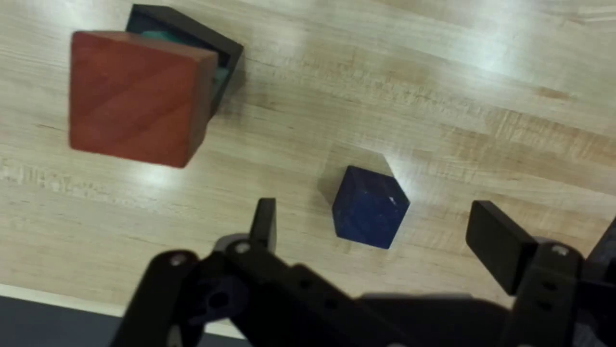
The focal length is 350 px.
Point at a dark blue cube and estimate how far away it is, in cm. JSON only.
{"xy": [368, 210], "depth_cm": 29.7}
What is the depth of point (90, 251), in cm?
37.3
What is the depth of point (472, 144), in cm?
32.9
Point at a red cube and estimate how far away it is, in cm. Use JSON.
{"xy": [132, 101], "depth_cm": 14.9}
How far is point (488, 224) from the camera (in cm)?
14.3
